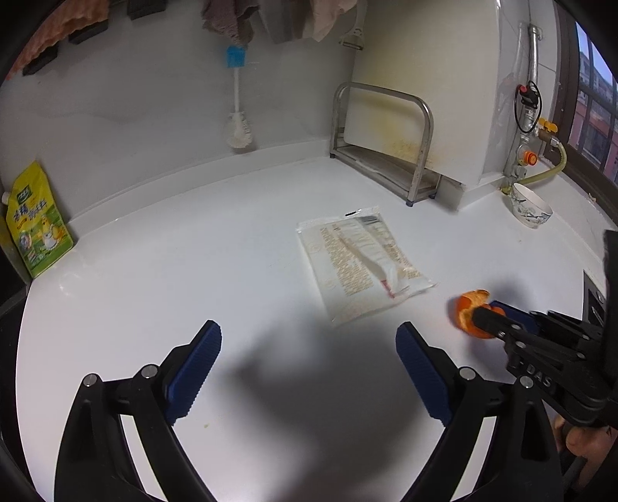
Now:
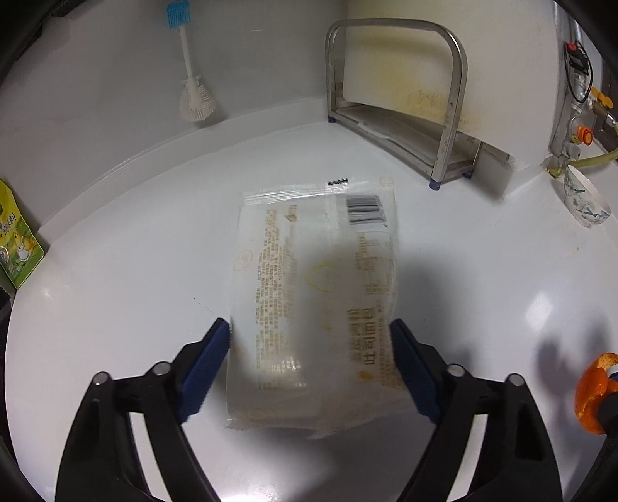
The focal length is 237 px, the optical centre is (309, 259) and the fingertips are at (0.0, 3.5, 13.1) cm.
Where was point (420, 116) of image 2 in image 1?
[401, 157]
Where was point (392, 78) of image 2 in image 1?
[383, 130]
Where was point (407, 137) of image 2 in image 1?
[390, 171]
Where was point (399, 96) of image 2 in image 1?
[387, 143]
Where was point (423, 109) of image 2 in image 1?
[403, 153]
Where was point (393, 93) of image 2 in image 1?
[383, 140]
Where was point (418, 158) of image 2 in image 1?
[398, 185]
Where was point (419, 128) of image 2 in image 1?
[399, 164]
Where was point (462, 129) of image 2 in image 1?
[428, 167]
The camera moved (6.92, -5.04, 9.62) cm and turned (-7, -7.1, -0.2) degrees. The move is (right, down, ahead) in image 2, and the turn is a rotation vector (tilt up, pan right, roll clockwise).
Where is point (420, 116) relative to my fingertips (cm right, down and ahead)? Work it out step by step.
In image 1: (401, 157)
Lens distortion: too large to triangulate
Depth by eye: about 18.5 cm
Right of the camera: about 11.1 cm
Down from the camera: about -14.2 cm
Offset = (right, down, depth) - fingertips = (11.1, -14.2, 18.5) - (0.0, 3.5, 13.1) = (11.1, -17.7, 5.4) cm
Between the fingers? no
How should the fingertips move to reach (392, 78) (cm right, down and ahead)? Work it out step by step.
In image 1: (383, 130)
Lens distortion: too large to triangulate
Depth by eye: about 19.1 cm
Right of the camera: about 9.1 cm
Down from the camera: about -19.8 cm
Offset = (right, down, depth) - fingertips = (9.1, -19.8, 19.1) - (0.0, 3.5, 13.1) = (9.1, -23.3, 6.0) cm
Between the fingers? no
